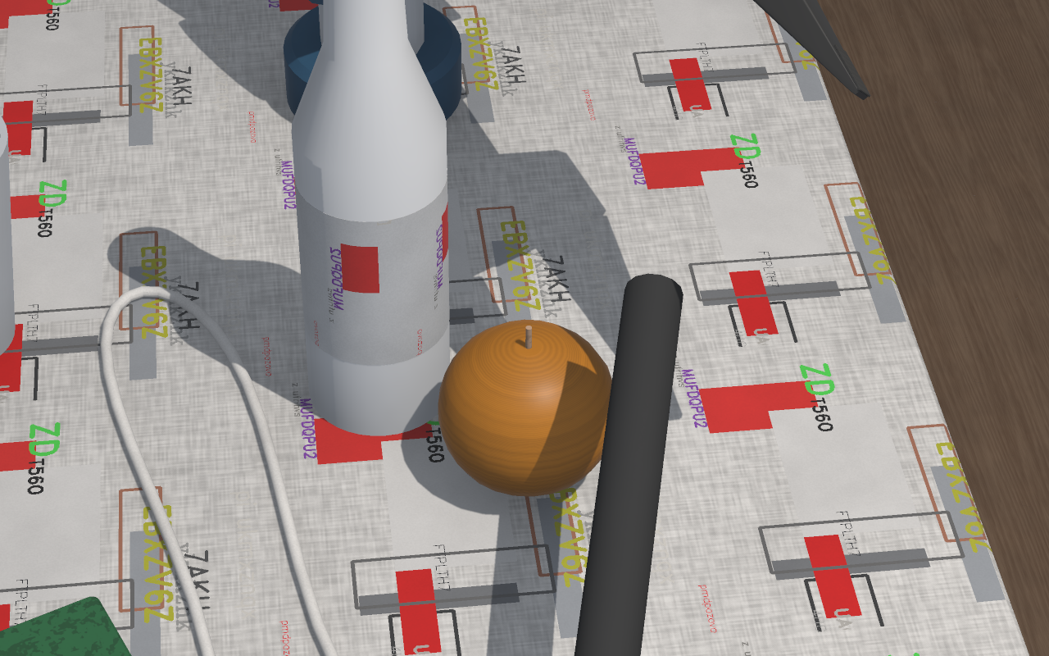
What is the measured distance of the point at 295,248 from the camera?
1.10 m

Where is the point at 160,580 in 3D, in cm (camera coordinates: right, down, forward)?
(-14.2, 9.8, 95.5)

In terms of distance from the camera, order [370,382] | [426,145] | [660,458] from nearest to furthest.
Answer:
[660,458] → [426,145] → [370,382]

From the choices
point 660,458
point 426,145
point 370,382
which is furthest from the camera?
point 370,382

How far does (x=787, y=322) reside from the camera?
42.17 inches

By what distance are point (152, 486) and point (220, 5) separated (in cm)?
34.7

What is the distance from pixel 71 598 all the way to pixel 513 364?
194mm

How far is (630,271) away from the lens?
1.10 m

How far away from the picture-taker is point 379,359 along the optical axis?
0.99 meters

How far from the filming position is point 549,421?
947 mm

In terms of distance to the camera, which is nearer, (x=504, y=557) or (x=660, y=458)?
(x=660, y=458)

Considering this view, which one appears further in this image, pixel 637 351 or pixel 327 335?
pixel 327 335

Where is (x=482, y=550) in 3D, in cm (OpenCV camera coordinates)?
(-1.7, 8.8, 96.9)

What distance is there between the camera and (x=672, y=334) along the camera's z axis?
0.89m

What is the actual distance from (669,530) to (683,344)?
0.11 metres

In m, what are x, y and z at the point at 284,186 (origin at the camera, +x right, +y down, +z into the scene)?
(-0.112, -0.066, 1.139)

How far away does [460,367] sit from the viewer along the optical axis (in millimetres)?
964

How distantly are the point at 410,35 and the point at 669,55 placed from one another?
0.14m

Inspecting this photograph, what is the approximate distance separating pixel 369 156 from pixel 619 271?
0.674 ft

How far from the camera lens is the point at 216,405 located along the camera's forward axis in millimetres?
1029

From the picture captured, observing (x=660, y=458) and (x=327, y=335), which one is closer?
(x=660, y=458)

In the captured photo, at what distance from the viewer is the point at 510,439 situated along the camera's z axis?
0.95 m

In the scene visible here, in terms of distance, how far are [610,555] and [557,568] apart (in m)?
0.14
